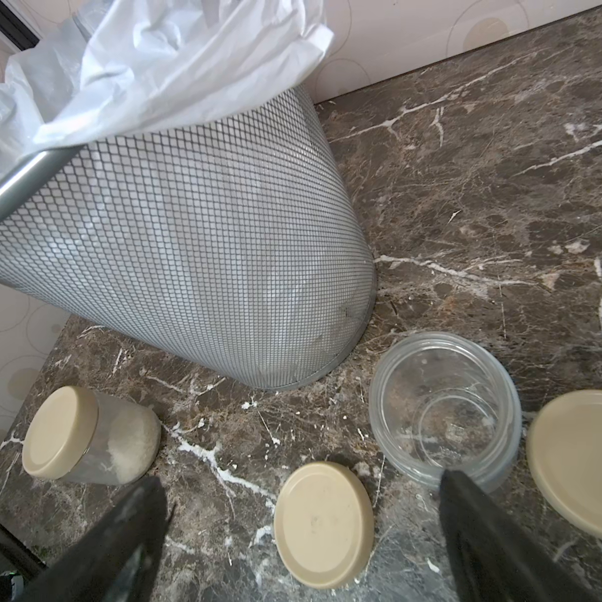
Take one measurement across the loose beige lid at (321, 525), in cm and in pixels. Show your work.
Actual size ≈ 8.4 cm
Edge pixels: (273, 527), (373, 523)
Apparent size = √((373 − 273)² + (527 − 523)²) = 100 px
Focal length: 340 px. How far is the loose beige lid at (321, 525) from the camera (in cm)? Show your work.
Distance from the camera = focal length × actual size / apparent size = 340 × 8.4 / 100 = 28.6 cm
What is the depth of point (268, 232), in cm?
21.5
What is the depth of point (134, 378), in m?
0.491
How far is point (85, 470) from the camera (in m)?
0.339
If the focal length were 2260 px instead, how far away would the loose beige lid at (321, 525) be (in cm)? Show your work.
Distance from the camera = focal length × actual size / apparent size = 2260 × 8.4 / 100 = 189.8 cm
